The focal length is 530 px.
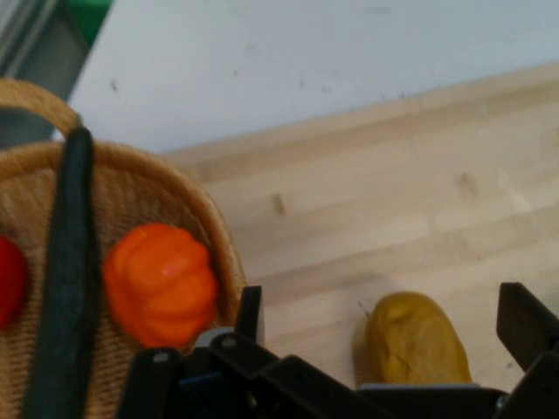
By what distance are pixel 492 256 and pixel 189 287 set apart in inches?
8.79

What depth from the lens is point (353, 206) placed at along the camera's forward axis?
1.382ft

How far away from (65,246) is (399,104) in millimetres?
302

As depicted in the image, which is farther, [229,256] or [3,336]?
[3,336]

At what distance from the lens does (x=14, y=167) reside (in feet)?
1.259

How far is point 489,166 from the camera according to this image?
431 millimetres

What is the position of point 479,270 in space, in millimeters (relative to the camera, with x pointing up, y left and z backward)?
(-45, -145, -386)

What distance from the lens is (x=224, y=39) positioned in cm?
54.6

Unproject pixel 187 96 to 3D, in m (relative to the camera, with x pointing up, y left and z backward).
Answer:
(0.108, 0.089, -0.509)

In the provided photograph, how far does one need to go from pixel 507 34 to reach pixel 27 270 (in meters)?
0.471

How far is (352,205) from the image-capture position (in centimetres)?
42.2

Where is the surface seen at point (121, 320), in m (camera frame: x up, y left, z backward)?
(-0.071, 0.100, -0.336)

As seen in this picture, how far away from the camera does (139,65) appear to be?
1.758 ft

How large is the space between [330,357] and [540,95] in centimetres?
29.7

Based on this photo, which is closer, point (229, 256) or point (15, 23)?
point (229, 256)

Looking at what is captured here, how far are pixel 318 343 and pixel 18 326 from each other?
21.2cm

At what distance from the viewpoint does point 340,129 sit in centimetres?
46.2

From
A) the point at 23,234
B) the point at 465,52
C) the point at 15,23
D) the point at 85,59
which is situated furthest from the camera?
the point at 85,59

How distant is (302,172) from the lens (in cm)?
44.2

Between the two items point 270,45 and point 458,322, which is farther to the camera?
point 270,45

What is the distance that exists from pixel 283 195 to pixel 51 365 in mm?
210

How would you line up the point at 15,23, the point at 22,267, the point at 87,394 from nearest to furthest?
the point at 87,394, the point at 22,267, the point at 15,23

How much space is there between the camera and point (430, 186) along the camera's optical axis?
425 mm
